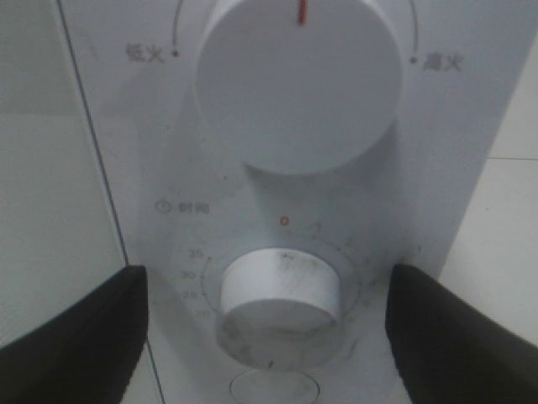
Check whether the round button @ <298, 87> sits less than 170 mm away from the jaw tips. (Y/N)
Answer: Y
